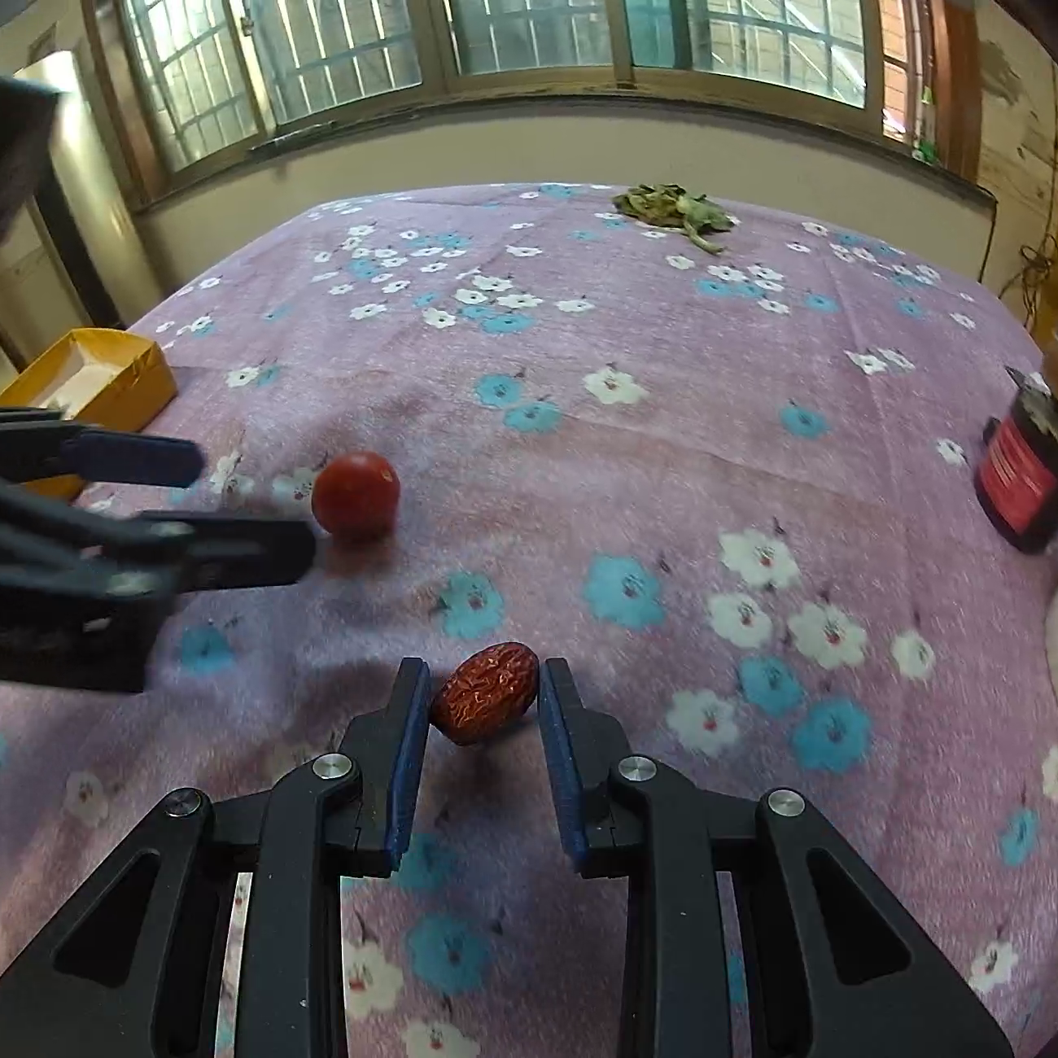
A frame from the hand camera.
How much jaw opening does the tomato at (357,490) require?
About 1.2 inches across.
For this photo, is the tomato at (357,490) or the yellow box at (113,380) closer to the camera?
Closer: the tomato
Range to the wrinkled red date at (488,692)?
4.5 inches from the camera.
